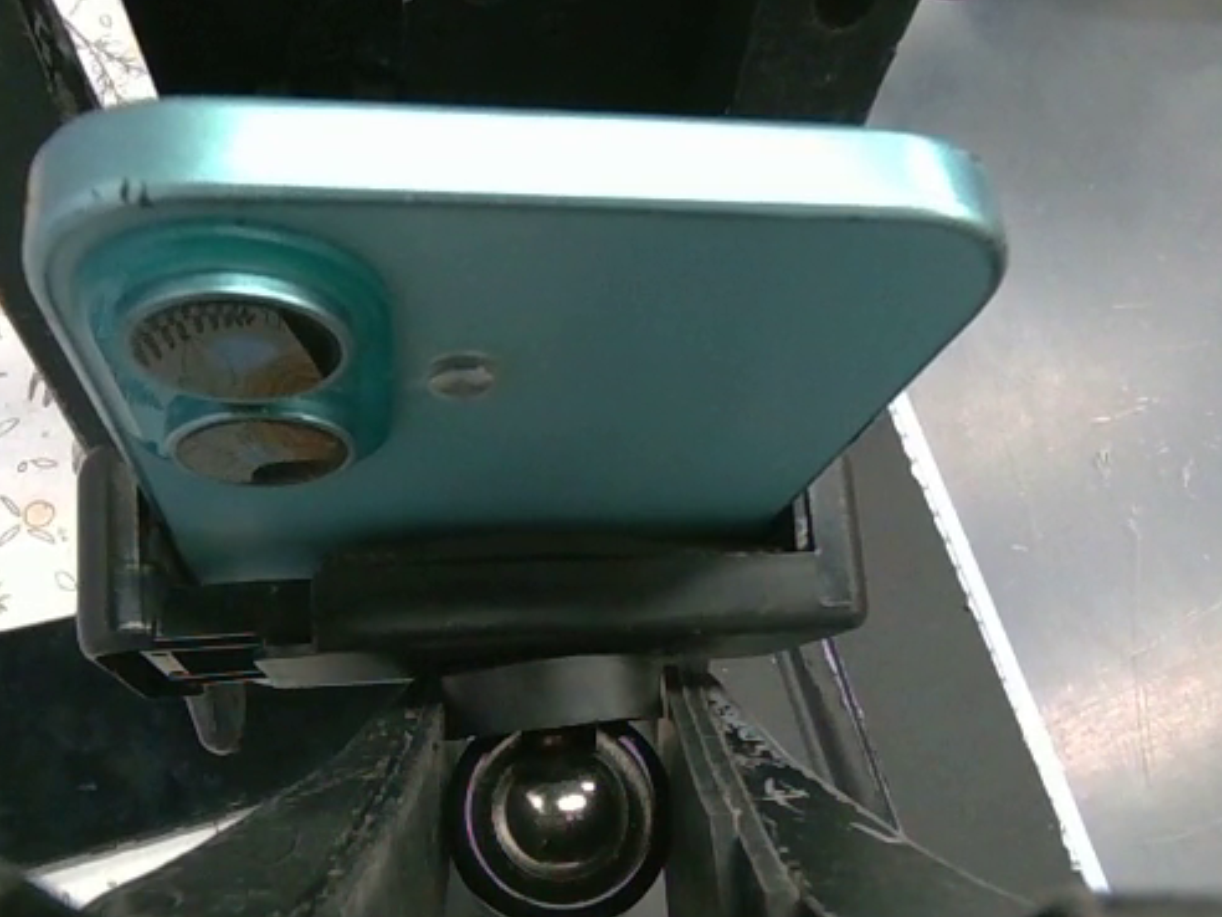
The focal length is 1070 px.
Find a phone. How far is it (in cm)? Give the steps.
Location: (438, 321)
Edges: (63, 341), (947, 341)
Apparent size = 947 - 63 = 884 px
Actual size ≈ 6.6 cm
Depth = focal length × actual size / apparent size = 1070 × 6.6 / 884 = 8.0 cm
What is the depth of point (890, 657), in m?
0.372
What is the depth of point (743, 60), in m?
0.125
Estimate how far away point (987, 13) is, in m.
0.534
